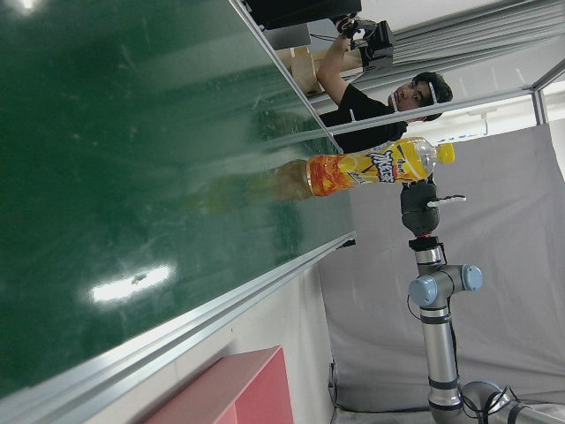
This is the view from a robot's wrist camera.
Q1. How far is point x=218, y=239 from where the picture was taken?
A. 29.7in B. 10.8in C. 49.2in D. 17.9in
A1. B

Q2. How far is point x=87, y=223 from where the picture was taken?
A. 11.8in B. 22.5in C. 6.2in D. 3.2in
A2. C

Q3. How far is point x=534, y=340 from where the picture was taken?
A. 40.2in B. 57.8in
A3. B

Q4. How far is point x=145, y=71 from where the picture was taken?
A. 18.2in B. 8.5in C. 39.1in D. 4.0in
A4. B

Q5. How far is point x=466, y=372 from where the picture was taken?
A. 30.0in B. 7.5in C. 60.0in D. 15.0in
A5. C

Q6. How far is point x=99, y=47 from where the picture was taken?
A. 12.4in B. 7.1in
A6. B

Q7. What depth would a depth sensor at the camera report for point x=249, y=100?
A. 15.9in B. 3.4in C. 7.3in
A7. A

